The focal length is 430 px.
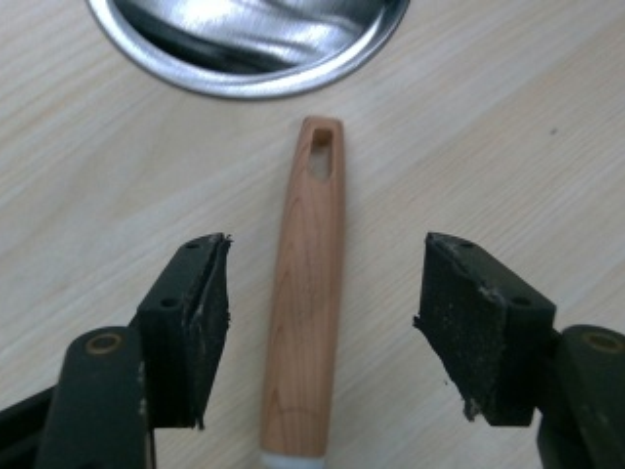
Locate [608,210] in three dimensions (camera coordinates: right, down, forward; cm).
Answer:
(12.4, -1.0, 18.3)

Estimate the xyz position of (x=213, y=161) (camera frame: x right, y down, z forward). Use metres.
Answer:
(-0.039, -0.029, 0.167)

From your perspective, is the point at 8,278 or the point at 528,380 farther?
the point at 8,278

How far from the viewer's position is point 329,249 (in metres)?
0.154

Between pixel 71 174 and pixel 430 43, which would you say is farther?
pixel 430 43

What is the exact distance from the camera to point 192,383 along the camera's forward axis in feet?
0.235

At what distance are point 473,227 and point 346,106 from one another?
7.2cm

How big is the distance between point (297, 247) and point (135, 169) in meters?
0.072

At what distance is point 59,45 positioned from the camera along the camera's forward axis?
0.554ft

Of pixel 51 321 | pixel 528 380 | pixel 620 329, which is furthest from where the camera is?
pixel 620 329

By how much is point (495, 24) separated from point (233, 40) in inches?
4.62

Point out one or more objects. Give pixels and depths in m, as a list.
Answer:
- wooden handle [303,294]: 0.148 m

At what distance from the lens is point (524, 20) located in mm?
196

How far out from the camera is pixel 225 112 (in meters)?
0.171

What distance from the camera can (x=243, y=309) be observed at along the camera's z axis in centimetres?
15.8

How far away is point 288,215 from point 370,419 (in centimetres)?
8.0

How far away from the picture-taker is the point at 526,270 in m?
0.174

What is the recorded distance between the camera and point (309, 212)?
0.513 feet
